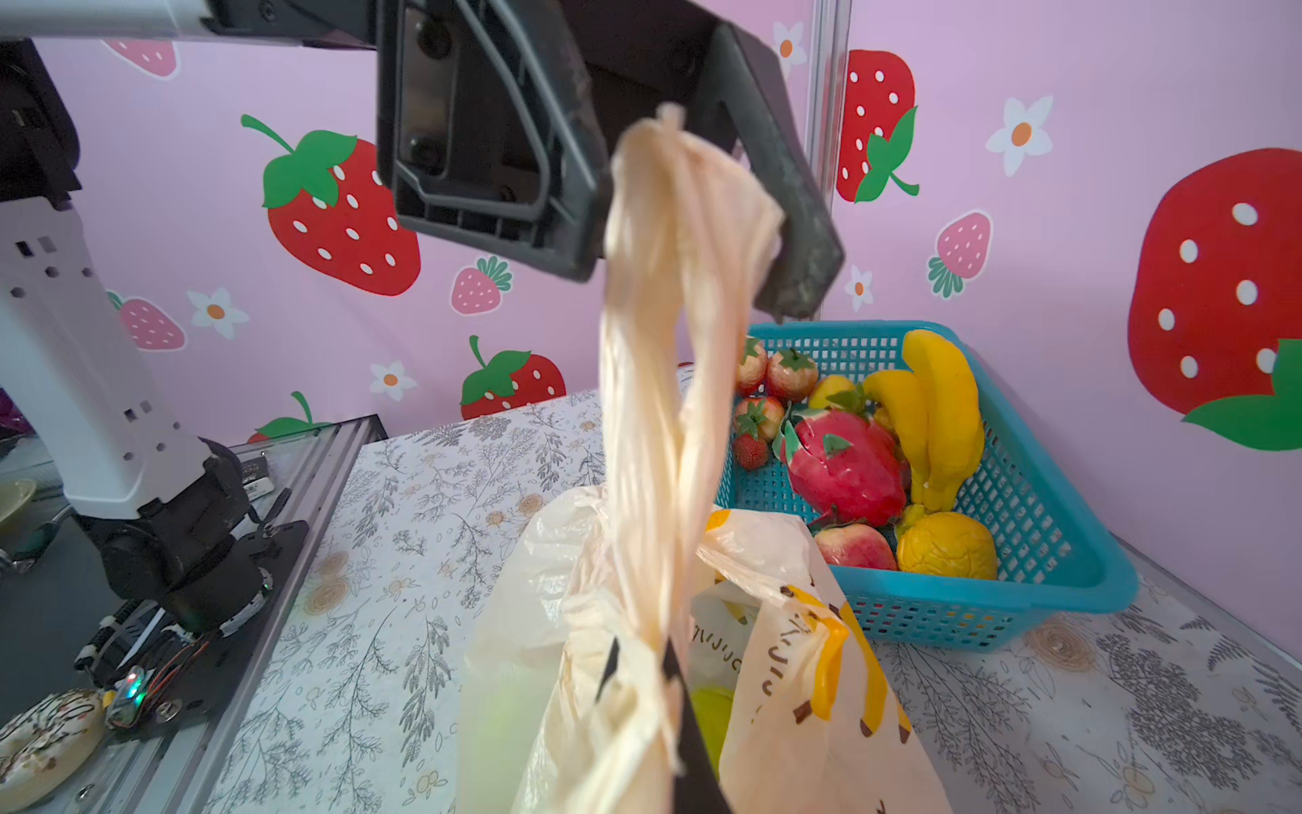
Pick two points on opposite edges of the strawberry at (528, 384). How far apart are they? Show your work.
Actual span ≈ 15.3 cm
Opposite edges: (467, 376), (565, 389)
Span in the image = √((565 − 467)² + (389 − 376)²) = 99 px
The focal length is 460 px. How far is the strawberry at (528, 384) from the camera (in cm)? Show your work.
Distance = focal length × actual span / span in the image = 460 × 15.3 / 99 = 71.1 cm
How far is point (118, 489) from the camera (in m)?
0.314
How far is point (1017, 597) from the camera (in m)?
0.248
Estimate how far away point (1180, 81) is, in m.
0.322
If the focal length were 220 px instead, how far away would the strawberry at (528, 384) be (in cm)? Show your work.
Distance = focal length × actual span / span in the image = 220 × 15.3 / 99 = 34.0 cm
